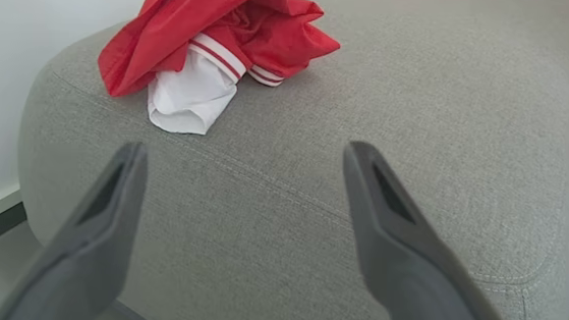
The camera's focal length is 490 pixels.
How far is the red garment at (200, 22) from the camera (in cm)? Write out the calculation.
Physical size ~ 17.8 cm
Edges: (122, 28), (322, 14)
Size in the image = sqrt((322 - 122)**2 + (28 - 14)**2) = 200 px
Depth = focal length * physical size / size in the image = 490 * 17.8 / 200 = 43.6 cm
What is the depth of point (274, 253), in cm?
39.7
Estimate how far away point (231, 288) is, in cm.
42.7
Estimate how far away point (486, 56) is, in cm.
59.1
